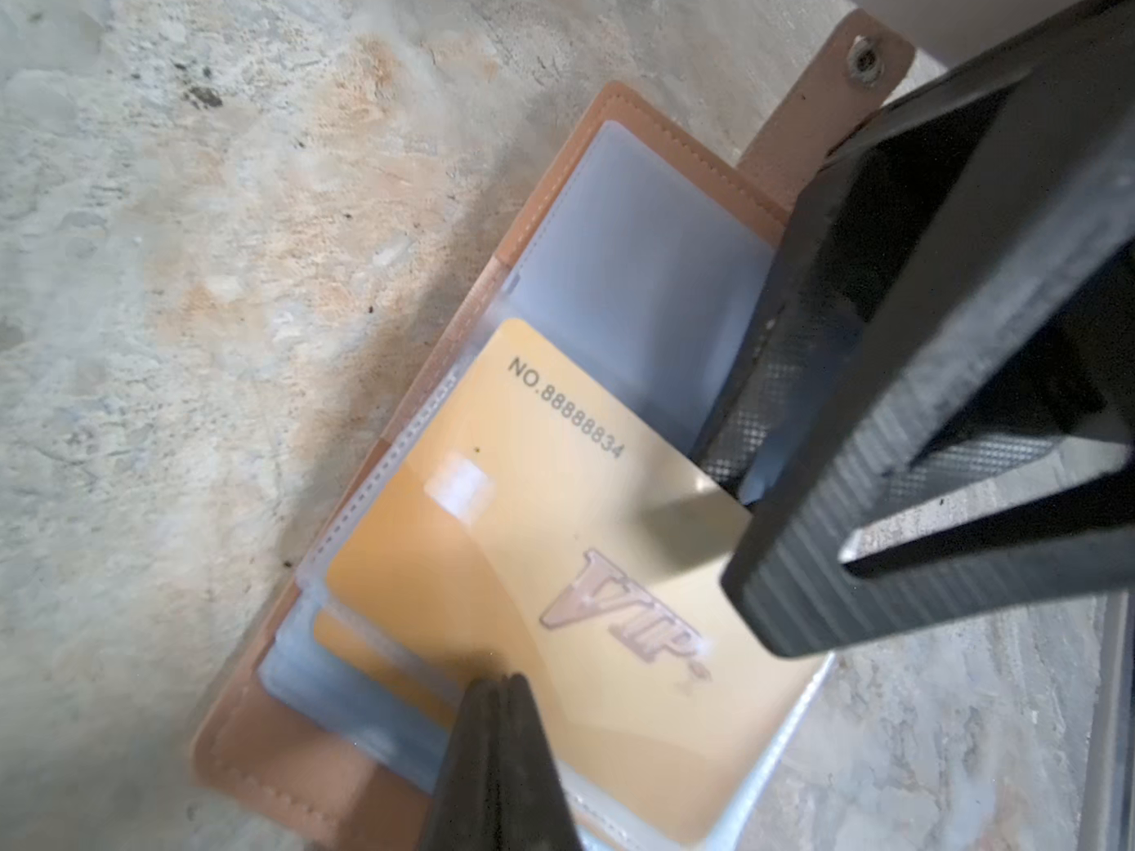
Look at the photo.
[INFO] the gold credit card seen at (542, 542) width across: 4.4 cm
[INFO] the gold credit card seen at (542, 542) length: 7.6 cm
